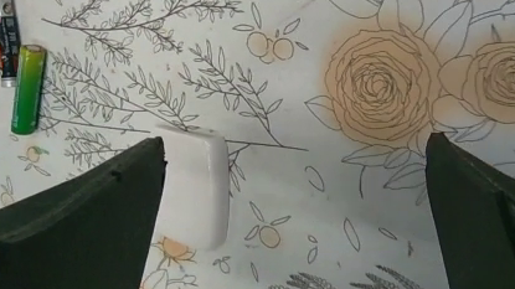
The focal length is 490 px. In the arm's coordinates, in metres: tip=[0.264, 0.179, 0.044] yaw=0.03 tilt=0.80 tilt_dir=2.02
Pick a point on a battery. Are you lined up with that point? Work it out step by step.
Battery: pixel (32, 53)
Spot straight below the gripper: (328, 128)
Error right in the picture: about -0.139 m
Error up in the picture: about 0.022 m
Picture right, in the arm's axes = (cos(yaw), sin(yaw)) = (cos(0.03), sin(0.03)) = (1.000, 0.030)
Picture up, in the arm's axes = (-sin(yaw), cos(yaw)) = (-0.030, 1.000)
Move = error right * picture right + error up * picture up = -0.139 * (1.000, 0.030) + 0.022 * (-0.030, 1.000) = (-0.140, 0.018) m
Target = tip + move = (0.264, 0.179) + (-0.140, 0.018) = (0.124, 0.197) m
Distance to move = sqrt((-0.140)^2 + 0.018^2) = 0.141 m
Lined up (within 0.02 m)? 0.141 >= 0.02, so no
